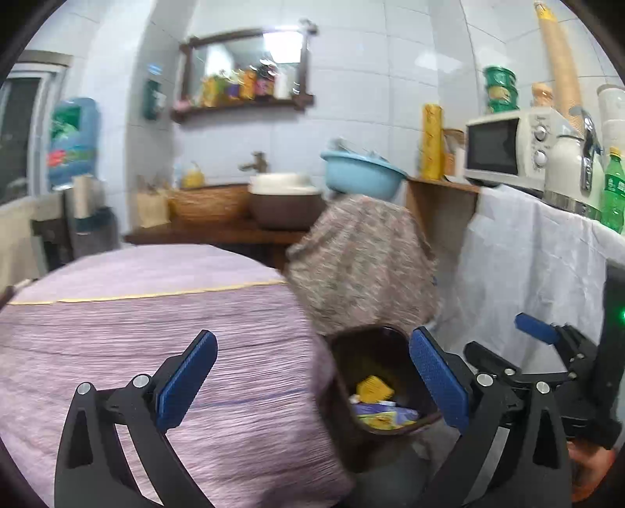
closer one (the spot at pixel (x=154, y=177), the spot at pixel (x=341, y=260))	spot at pixel (x=341, y=260)
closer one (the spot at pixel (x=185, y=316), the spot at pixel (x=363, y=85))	spot at pixel (x=185, y=316)
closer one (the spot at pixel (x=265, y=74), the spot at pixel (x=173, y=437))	spot at pixel (x=173, y=437)
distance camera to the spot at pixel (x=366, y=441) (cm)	33.7
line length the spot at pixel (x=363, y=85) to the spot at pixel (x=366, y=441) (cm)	138.7
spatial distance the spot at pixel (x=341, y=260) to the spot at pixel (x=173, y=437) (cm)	70.4
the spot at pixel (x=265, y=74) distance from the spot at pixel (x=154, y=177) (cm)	74.4
